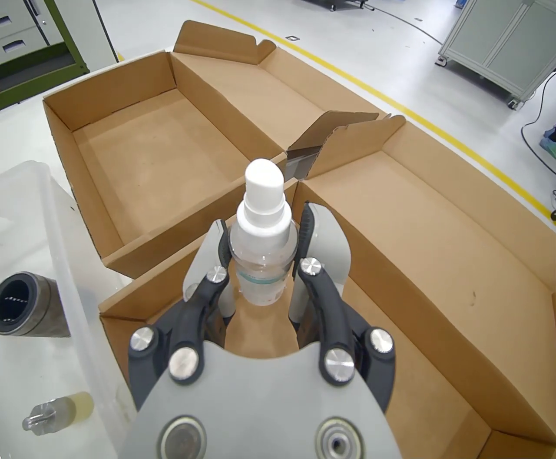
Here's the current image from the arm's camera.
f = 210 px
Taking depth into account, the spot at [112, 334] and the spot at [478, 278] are 338 mm apart.
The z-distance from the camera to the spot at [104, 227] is 221 mm.
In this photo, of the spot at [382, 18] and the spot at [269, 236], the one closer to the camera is the spot at [269, 236].
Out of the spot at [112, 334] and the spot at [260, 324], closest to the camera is the spot at [112, 334].
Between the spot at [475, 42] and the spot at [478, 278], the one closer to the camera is the spot at [478, 278].
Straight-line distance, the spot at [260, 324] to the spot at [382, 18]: 3638 mm.
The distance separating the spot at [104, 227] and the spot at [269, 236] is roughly 220 mm.
